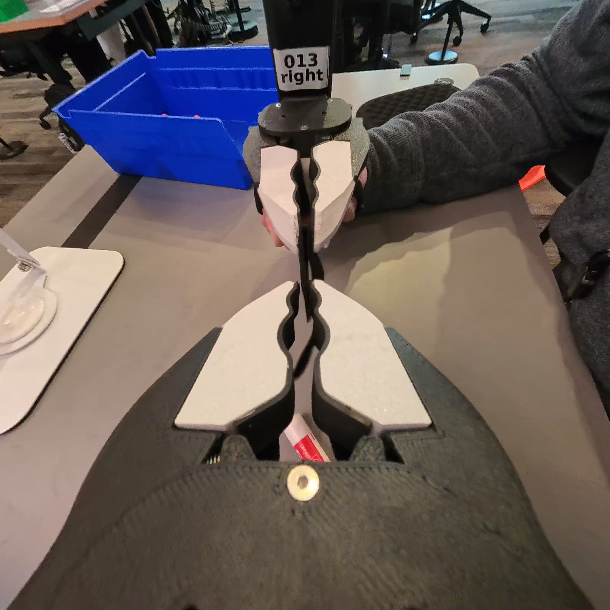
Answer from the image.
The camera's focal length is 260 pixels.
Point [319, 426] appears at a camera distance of 7.6 cm.
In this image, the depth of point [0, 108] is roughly 279.2 cm.
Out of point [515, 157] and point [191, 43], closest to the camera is point [515, 157].
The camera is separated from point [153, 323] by 28.6 cm.
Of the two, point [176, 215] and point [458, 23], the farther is point [458, 23].
